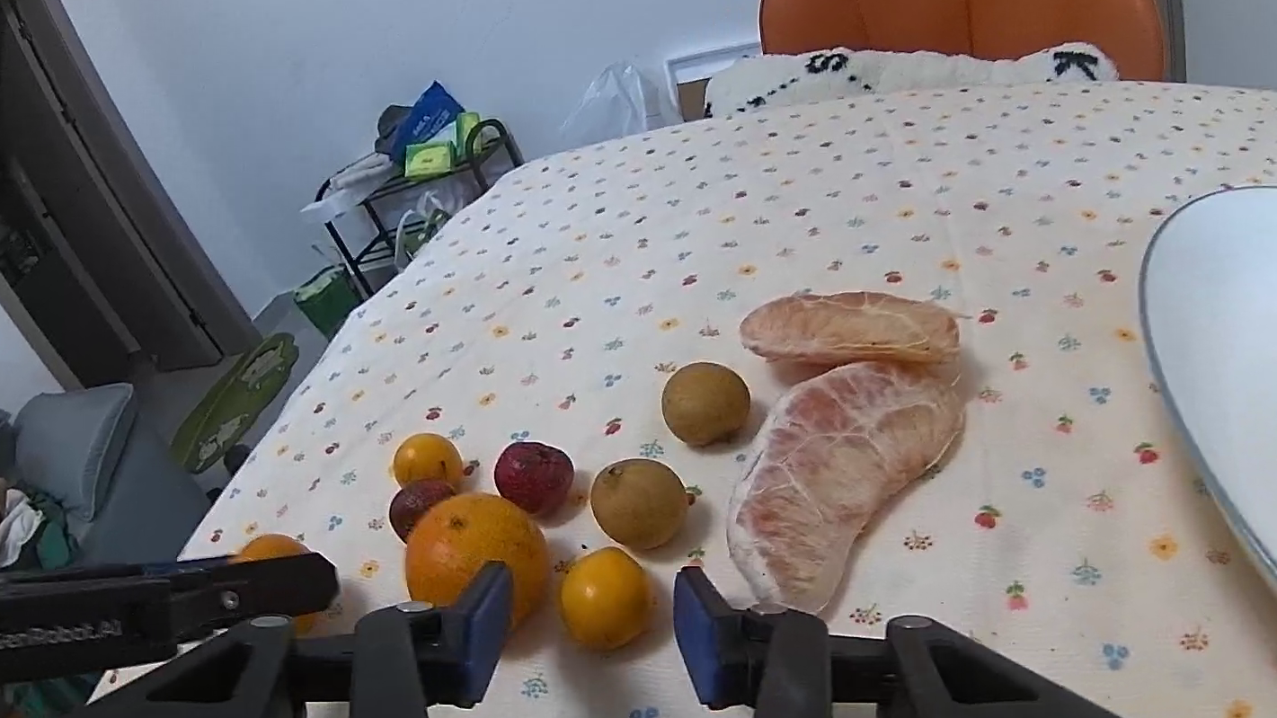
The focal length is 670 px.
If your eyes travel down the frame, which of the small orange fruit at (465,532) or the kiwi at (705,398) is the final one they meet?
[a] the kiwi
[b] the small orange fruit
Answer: b
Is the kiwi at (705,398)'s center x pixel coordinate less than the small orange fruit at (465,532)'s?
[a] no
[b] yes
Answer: a
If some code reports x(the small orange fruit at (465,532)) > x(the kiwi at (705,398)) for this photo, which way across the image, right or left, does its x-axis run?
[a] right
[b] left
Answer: b
